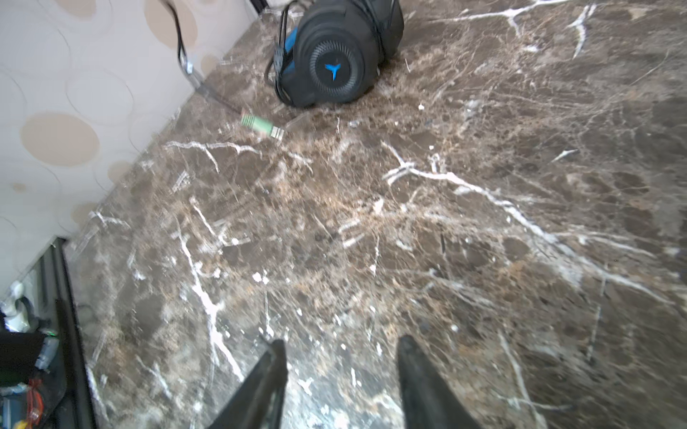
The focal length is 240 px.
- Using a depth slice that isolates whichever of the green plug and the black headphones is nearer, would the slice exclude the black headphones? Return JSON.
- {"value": "no"}
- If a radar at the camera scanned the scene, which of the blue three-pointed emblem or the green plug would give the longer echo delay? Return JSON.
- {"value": "the green plug"}
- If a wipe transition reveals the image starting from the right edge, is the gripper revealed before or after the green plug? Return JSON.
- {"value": "before"}
